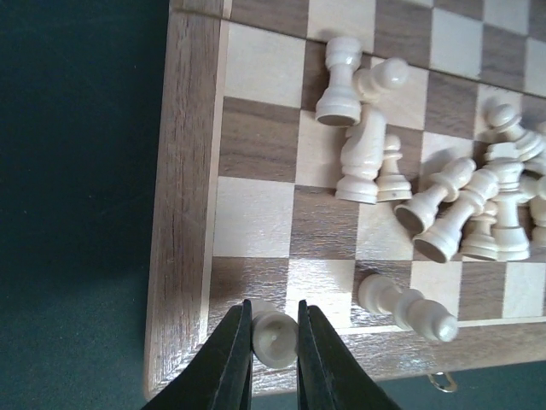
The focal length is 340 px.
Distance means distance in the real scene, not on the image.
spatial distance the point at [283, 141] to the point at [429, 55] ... 8.3 centimetres
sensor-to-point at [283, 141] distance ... 13.1 centimetres
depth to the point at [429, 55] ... 15.1 centimetres
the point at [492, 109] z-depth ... 16.3 centimetres
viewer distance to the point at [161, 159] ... 11.8 centimetres
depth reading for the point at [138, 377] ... 14.1 centimetres
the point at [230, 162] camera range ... 12.5 centimetres
